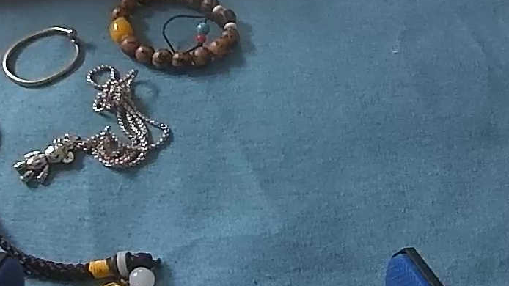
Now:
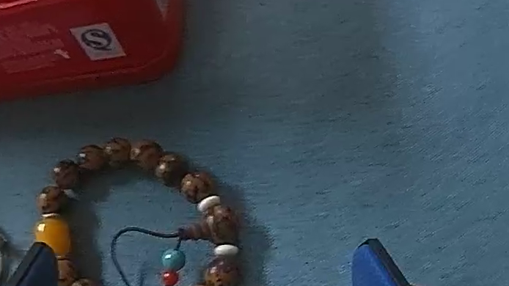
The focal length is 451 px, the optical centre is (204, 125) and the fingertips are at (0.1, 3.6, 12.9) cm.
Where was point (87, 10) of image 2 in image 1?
out of view
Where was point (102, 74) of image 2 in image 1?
out of view
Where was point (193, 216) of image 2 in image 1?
[208, 18]
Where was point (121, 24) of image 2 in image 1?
out of view
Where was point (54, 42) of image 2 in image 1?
out of view
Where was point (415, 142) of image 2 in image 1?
out of view
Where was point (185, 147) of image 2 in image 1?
out of view
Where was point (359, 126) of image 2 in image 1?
out of view
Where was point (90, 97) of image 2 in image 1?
out of view
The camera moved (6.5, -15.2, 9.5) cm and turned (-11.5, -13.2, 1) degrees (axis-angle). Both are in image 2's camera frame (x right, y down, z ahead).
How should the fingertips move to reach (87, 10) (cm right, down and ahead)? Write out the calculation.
Same point in image 1: out of view, so can't triangulate
Estimated depth ≈ 14.5 cm
Right of the camera ≈ -3.9 cm
Down from the camera ≈ -3.9 cm
Offset = (right, down, depth) - fingertips = (-3.9, -3.9, 14.5) - (0.1, 3.6, 12.9) = (-4.0, -7.5, 1.6) cm
Is that point where the fingertips would close? no
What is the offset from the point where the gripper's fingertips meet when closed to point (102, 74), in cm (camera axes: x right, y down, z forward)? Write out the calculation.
Same point in image 1: out of view, so can't triangulate
Estimated depth ≈ 17.9 cm
Right of the camera = (x - centre x) × depth / focal length = (102 - 204) × 17.9 / 451 = -4.0 cm
Down from the camera = (y - centre y) × depth / focal length = (74 - 125) × 17.9 / 451 = -2.0 cm
Offset = (right, down, depth) - fingertips = (-4.0, -2.0, 17.9) - (0.1, 3.6, 12.9) = (-4.1, -5.6, 5.0) cm
Is that point where the fingertips would close? no
